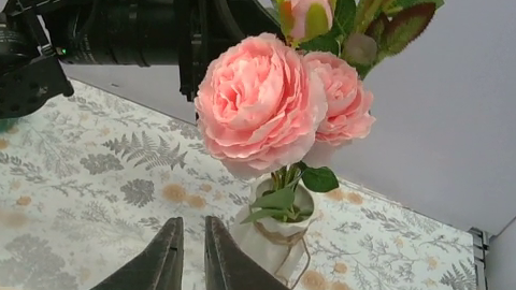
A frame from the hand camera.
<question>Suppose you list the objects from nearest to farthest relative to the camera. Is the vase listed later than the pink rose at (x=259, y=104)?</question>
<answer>yes</answer>
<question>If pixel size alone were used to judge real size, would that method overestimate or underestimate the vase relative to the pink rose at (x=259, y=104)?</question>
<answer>underestimate</answer>
